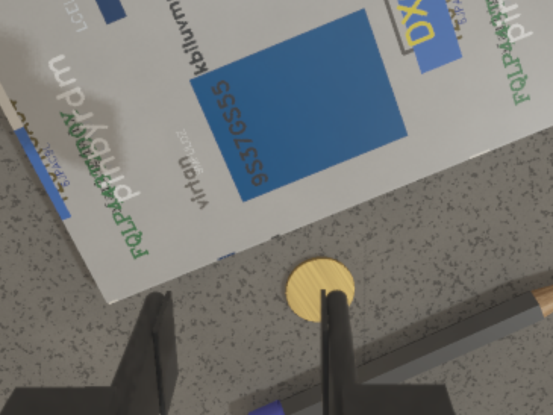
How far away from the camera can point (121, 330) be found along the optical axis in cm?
21.2

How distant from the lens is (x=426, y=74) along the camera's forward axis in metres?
0.185

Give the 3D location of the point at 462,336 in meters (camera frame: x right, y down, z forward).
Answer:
(0.054, 0.038, 0.212)

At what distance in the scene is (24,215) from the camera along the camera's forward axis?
0.198 metres

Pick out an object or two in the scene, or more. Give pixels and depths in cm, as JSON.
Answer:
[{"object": "book", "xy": [300, 34], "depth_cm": 17.9}, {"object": "pencil", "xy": [423, 353], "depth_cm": 21.3}]

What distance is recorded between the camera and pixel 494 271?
21.6 centimetres

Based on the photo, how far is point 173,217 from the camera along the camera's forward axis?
192 millimetres

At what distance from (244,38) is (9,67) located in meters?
0.057

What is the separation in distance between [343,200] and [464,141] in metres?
0.036

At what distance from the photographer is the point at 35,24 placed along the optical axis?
17.3 cm

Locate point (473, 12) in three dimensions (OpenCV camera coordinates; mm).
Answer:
(49, -49, 181)

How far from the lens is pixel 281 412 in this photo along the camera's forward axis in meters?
0.216

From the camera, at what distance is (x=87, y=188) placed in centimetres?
18.8

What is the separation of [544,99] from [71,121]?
0.400ft
